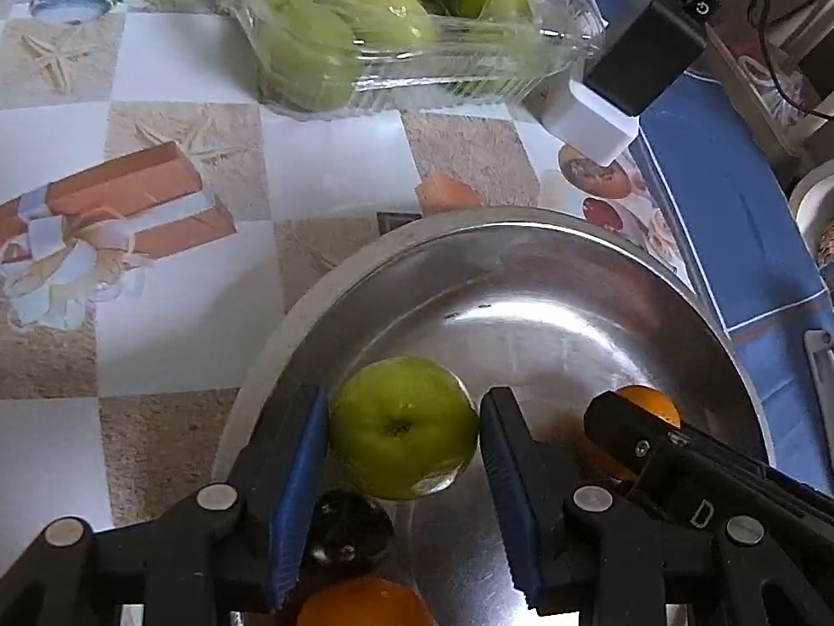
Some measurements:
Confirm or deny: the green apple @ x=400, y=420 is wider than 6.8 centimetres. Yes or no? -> No.
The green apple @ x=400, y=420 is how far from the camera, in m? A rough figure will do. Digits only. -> 0.11
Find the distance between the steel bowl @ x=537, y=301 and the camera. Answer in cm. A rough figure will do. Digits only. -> 21
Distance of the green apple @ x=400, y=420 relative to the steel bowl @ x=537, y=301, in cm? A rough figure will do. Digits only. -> 11
